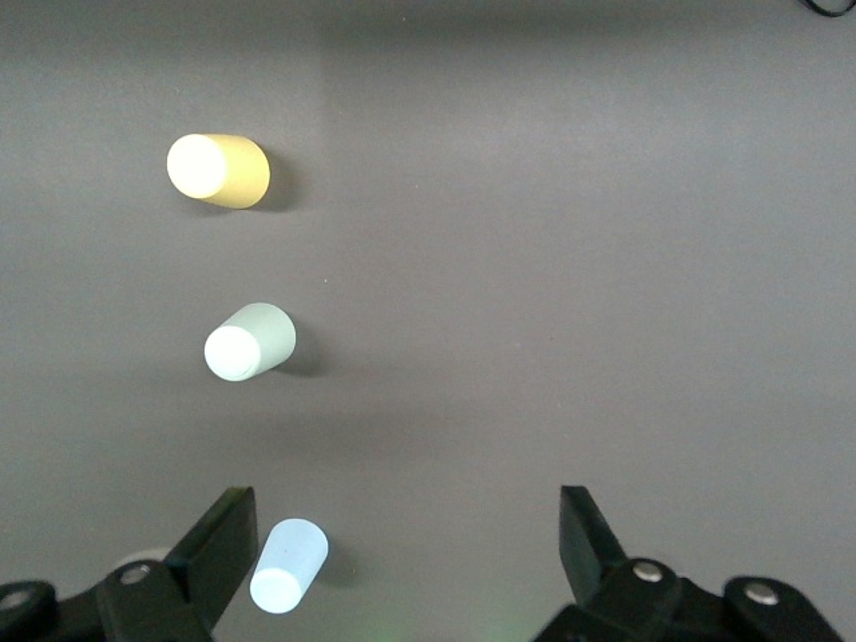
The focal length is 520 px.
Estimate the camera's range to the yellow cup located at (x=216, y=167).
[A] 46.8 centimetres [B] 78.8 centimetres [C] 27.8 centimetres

[A]

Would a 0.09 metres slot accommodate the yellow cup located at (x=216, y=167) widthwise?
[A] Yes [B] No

[A]

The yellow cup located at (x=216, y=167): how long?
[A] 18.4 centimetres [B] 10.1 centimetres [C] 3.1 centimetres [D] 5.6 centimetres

[B]

